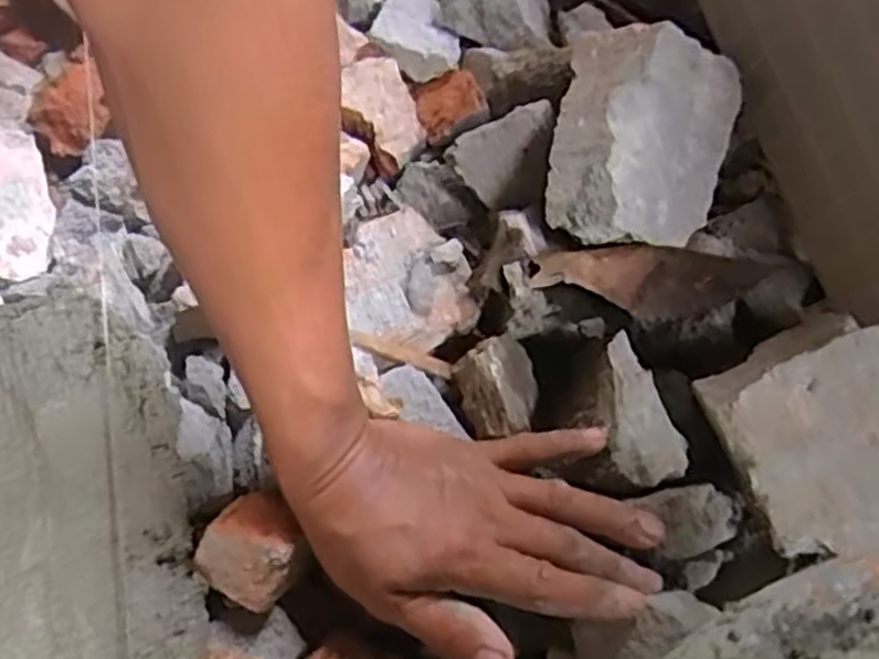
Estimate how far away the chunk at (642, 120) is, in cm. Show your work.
Edges: (658, 22), (656, 246)
Real size: about 11.4 cm
Apparent size = sqrt((658 - 656)^2 + (246 - 22)^2) = 224 px
Focal length: about 820 px
Depth = focal length * real size / apparent size = 820 * 11.4 / 224 = 41.7 cm
